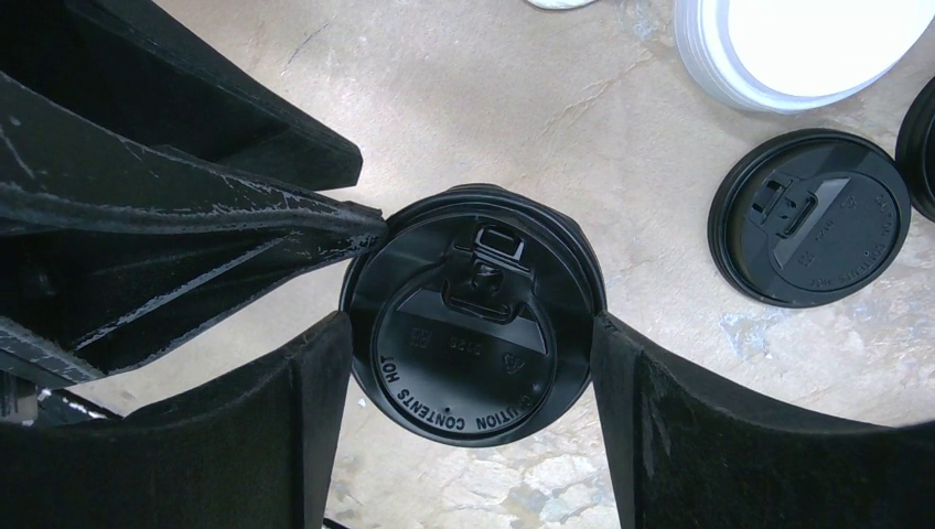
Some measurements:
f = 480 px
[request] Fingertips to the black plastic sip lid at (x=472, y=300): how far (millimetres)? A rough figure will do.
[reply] 7 mm
